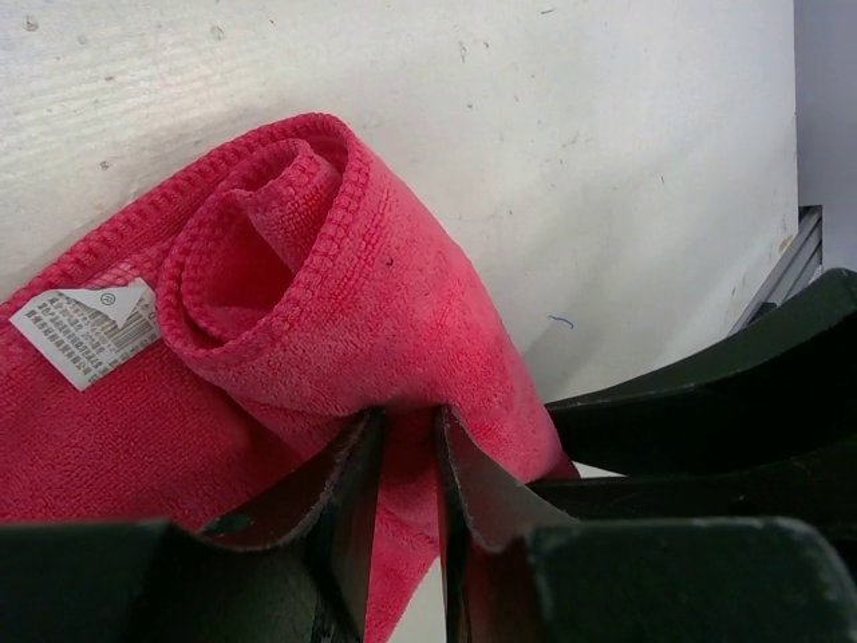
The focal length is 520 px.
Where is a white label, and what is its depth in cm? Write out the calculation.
Position in the image: (87, 331)
Edge pixels: (70, 289), (120, 364)
Span in the image = √((120 - 70)² + (364 - 289)²) = 90 px
Actual span ≈ 2.0 cm
Distance from the camera = focal length × actual span / span in the image = 520 × 2.0 / 90 = 11.6 cm
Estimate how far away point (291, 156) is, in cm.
12.5
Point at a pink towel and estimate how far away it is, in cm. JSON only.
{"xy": [319, 300], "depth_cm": 10.8}
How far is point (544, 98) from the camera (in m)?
0.239
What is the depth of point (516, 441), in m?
0.157
